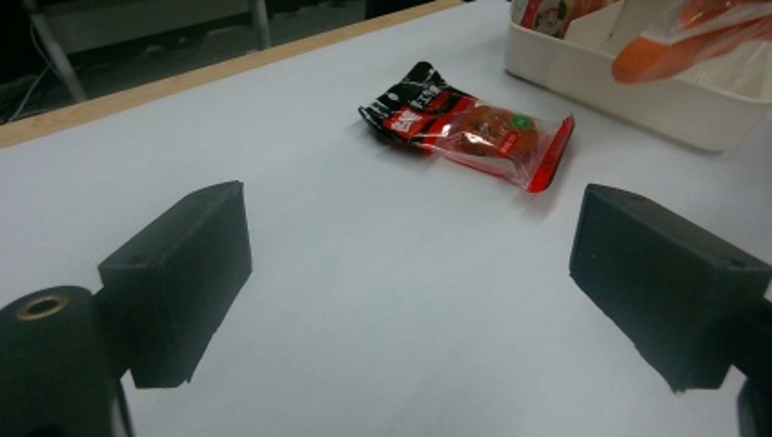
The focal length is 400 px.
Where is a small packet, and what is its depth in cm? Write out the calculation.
Location: (432, 119)
Edges: (386, 93), (560, 159)
Apparent size = √((560 − 386)² + (159 − 93)²) = 186 px
True size ≈ 15.1 cm
Distance = focal length × true size / apparent size = 400 × 15.1 / 186 = 32.5 cm
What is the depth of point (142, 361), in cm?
6.8
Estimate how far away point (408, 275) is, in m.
0.222
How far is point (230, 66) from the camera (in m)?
0.417
